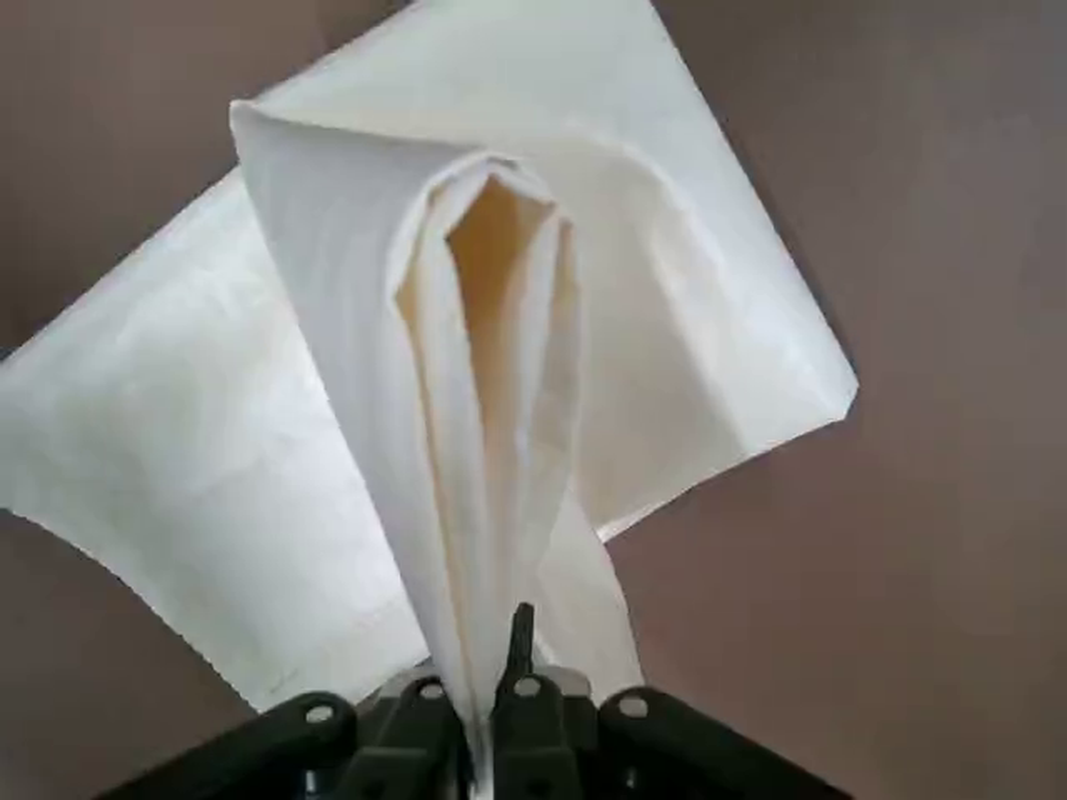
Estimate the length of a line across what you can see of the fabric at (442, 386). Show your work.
True size ~ 36.7 cm
Endpoints: (204, 653), (700, 99)
Size in pixels = sqrt((700 - 204)**2 + (653 - 99)**2) = 744 px
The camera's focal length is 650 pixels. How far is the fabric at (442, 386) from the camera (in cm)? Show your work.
Depth = focal length * true size / size in pixels = 650 * 36.7 / 744 = 32.1 cm
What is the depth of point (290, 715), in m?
0.10
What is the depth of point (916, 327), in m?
0.31
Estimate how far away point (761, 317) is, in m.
0.30
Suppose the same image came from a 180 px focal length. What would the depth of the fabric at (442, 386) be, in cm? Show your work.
Depth = focal length * true size / size in pixels = 180 * 36.7 / 744 = 8.9 cm
